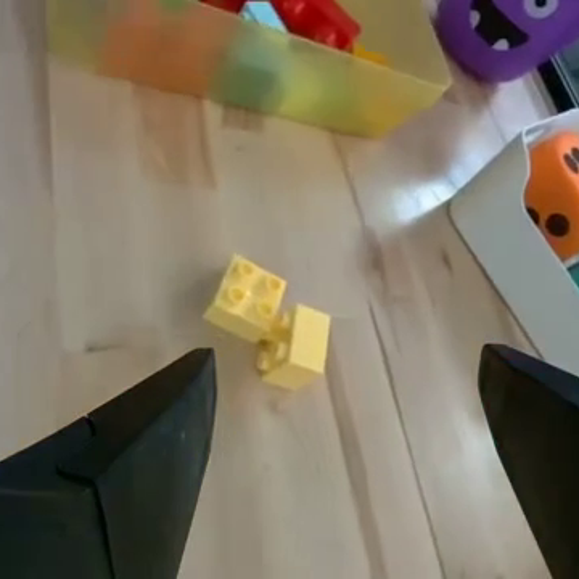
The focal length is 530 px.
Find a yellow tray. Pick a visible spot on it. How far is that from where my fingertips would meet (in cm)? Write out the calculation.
Where the fingertips would meet: pixel (361, 375), depth ≈ 10.9 cm
Yellow tray: pixel (172, 45), depth ≈ 28.4 cm
Forward = object depth − fingertip depth = 28.4 − 10.9 = 17.5 cm
Right of the fingertips ≈ -8.6 cm
Down from the fingertips ≈ -14.9 cm
Straight-line distance = √(forward² + right² + down²) = √(17.5² + (-8.6)² + (-14.9)²) = 24.5 cm
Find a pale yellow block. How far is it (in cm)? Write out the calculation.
Location: (251, 291)
Edge pixels: (231, 331), (262, 269)
Size in the image = √((262 − 231)² + (331 − 269)²) = 69 px
Physical size ≈ 3.4 cm
Distance from the camera = focal length × physical size / size in the image = 530 × 3.4 / 69 = 26.1 cm
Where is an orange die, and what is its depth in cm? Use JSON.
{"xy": [576, 200], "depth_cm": 35.3}
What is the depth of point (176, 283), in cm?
26.3
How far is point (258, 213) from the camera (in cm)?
30.9
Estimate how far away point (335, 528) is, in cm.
25.2
